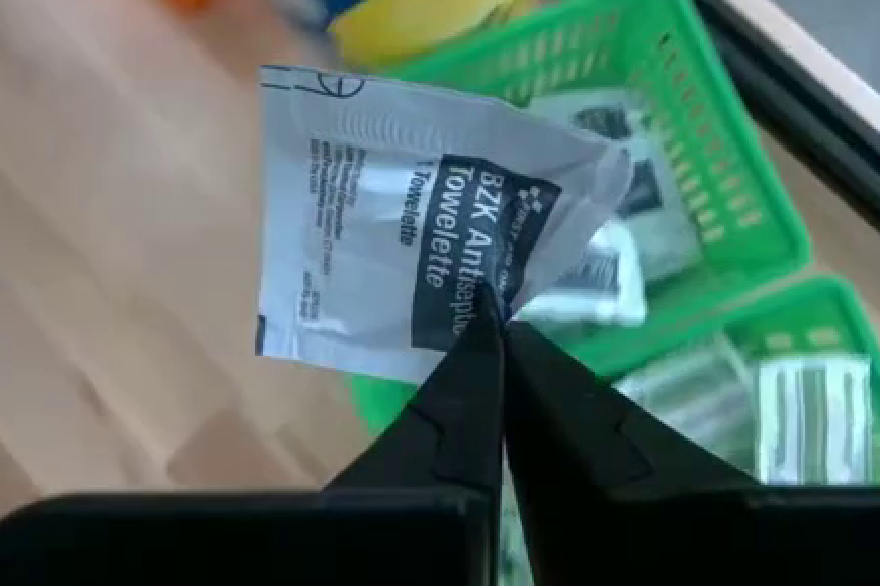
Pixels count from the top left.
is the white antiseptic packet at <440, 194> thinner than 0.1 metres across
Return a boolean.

true

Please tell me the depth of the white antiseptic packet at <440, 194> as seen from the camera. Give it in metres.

0.105

